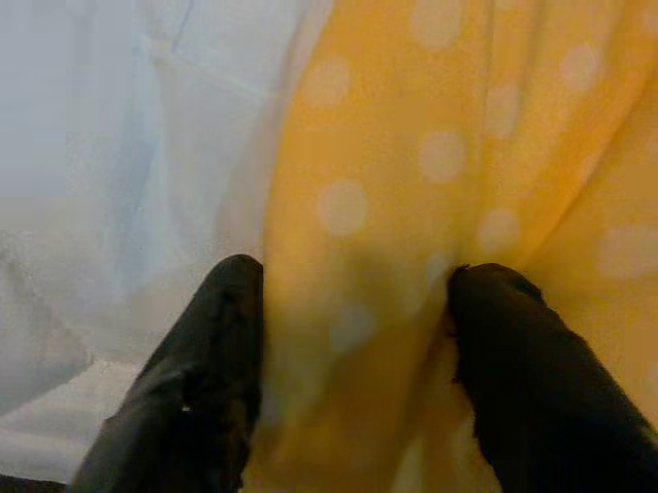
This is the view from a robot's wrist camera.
How far into the scene is the point at [467, 361], counting from the camera? I need it in metres. -> ~0.083 metres
How far does the camera sit from the point at [533, 172]? I need it in metres. -> ~0.090 metres
Say which is nearer to the lens: the point at [27, 384] or the point at [238, 324]. -> the point at [238, 324]
In this picture, how far from the camera is the point at [547, 255]? I need it in metres. -> ~0.094 metres
